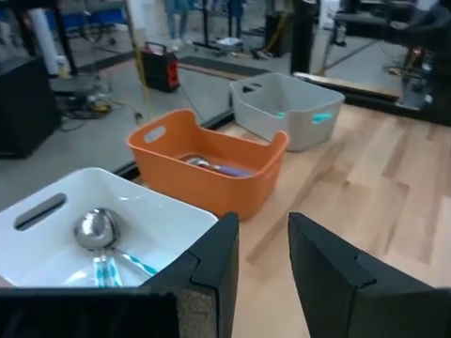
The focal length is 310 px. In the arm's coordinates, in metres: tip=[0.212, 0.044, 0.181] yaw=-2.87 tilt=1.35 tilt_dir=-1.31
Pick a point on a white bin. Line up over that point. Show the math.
White bin: at (38, 210)
Going straight down, the gripper lands: below the image
Gap right in the image: about -0.213 m
Gap up in the image: about 0.160 m
Image right, in the arm's axes = (cos(yaw), sin(yaw)) = (cos(-2.87), sin(-2.87)) = (-0.963, -0.268)
Image up, in the arm's axes = (-sin(yaw), cos(yaw)) = (0.268, -0.963)
Move = gap right * image right + gap up * image up = -0.213 * (-0.963, -0.268) + 0.160 * (0.268, -0.963) = (0.248, -0.097) m
Goal = tip + move = (0.212, 0.044) + (0.248, -0.097) = (0.460, -0.053) m
Length of the move = sqrt(0.248^2 + (-0.097)^2) = 0.266 m
Lined up to begin with (within 0.02 m)? 0.266 >= 0.02, so no
